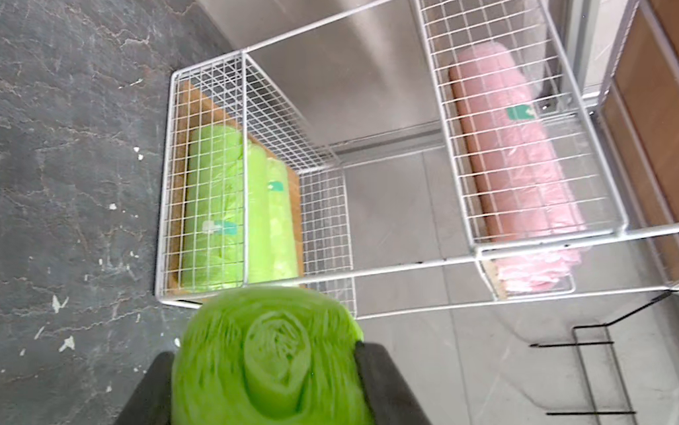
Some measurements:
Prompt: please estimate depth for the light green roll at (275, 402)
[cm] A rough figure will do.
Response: About 8 centimetres from the camera.

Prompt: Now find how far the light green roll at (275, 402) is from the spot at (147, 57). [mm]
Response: About 370 millimetres, straight-line.

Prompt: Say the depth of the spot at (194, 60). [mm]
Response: Roughly 446 millimetres.

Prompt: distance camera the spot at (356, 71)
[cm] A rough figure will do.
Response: 67 centimetres, roughly.

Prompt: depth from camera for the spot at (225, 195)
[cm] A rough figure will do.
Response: I'd say 37 centimetres.

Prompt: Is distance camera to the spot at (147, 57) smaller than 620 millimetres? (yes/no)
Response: Yes

